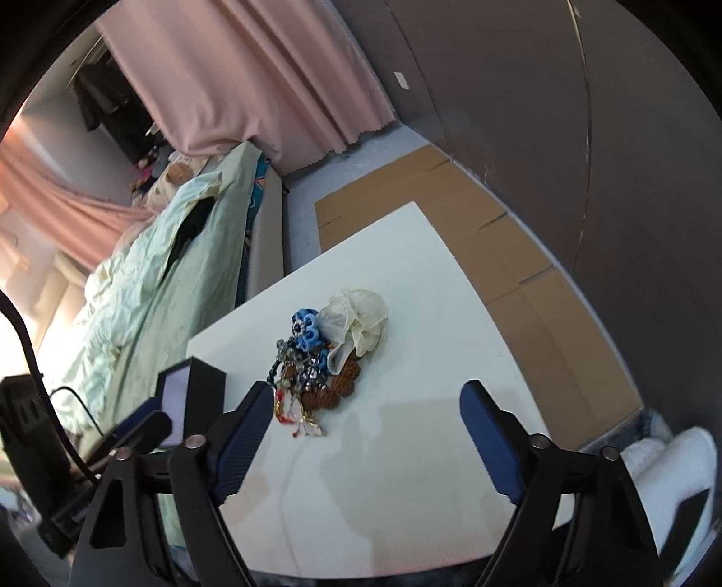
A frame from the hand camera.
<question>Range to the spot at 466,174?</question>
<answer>It's 96.5 cm away.</answer>
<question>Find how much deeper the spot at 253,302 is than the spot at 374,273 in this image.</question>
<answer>My estimate is 8.5 cm.</answer>
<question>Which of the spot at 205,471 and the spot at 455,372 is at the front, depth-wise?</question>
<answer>The spot at 205,471 is in front.</answer>
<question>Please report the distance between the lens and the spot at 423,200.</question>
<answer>99.7 cm.</answer>
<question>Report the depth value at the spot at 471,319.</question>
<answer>It's about 22.1 cm away.</answer>
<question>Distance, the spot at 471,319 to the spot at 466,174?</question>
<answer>It's about 98.1 cm.</answer>
